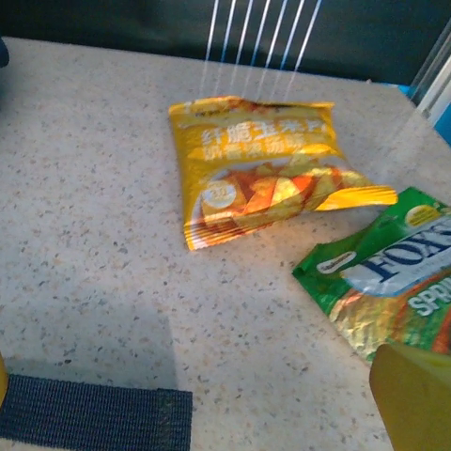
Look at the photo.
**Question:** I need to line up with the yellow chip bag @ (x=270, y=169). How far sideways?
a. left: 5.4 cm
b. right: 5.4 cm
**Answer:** b. right: 5.4 cm

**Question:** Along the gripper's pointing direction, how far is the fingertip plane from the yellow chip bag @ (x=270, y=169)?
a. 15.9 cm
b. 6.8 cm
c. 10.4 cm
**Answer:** a. 15.9 cm

